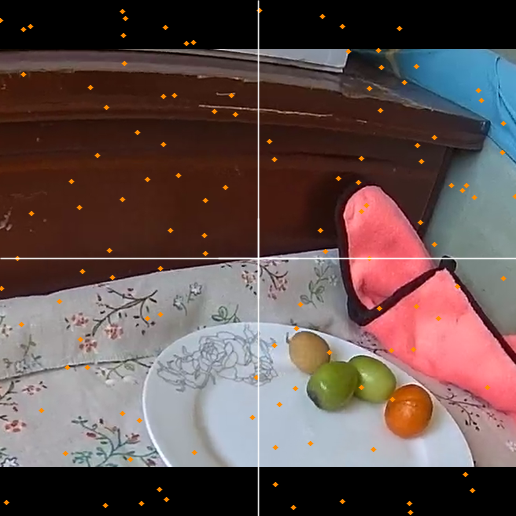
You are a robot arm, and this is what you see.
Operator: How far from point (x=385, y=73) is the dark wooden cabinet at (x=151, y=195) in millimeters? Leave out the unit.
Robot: 325
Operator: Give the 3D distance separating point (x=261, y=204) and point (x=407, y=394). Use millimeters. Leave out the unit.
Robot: 170
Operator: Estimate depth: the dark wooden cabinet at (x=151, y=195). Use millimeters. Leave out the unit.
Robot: 373
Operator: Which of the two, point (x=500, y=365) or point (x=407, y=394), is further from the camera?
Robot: point (x=500, y=365)
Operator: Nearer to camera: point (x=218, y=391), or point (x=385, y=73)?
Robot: point (x=218, y=391)
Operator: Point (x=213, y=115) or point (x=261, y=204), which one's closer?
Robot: point (x=213, y=115)
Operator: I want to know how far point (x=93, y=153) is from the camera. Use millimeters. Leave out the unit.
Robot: 338
